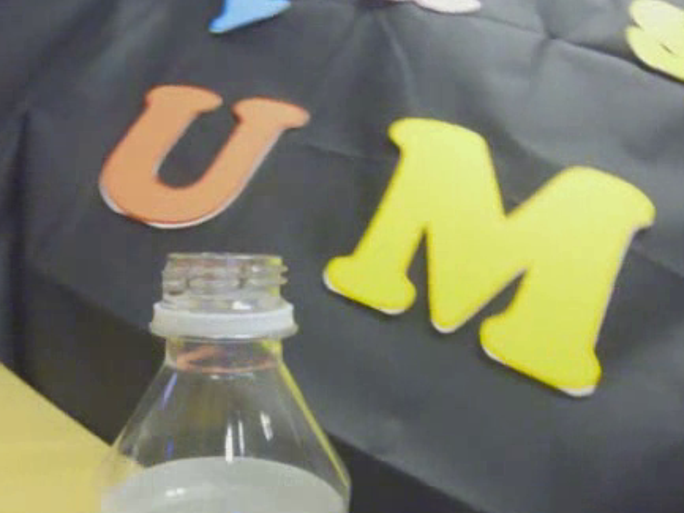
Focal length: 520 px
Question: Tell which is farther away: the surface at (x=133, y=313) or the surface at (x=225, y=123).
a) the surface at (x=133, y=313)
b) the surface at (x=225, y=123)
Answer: b)

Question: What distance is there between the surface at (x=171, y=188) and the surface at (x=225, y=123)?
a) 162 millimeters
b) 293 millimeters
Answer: a)

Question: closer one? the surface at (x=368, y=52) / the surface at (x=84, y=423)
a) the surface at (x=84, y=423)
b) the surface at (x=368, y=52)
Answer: a)

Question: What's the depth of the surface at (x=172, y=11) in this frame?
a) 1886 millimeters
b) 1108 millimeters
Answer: b)

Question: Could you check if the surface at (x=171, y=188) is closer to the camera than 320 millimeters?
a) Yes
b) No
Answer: b)

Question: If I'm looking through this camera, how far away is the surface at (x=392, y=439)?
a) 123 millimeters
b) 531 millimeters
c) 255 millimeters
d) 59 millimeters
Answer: b)

